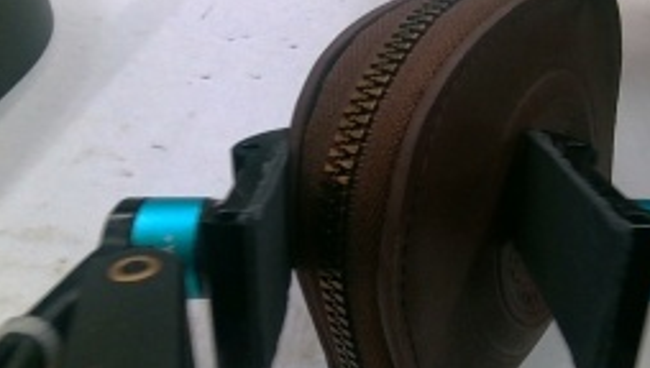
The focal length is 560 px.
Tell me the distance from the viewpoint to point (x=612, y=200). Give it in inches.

Maybe 2.8 in.

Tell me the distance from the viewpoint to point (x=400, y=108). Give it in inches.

Maybe 3.1 in.

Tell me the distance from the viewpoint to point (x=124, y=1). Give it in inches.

Maybe 9.8 in.

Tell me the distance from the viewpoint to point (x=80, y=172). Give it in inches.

Maybe 6.9 in.

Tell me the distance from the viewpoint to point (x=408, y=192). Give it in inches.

Maybe 3.0 in.

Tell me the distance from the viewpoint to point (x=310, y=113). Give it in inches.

Maybe 3.4 in.

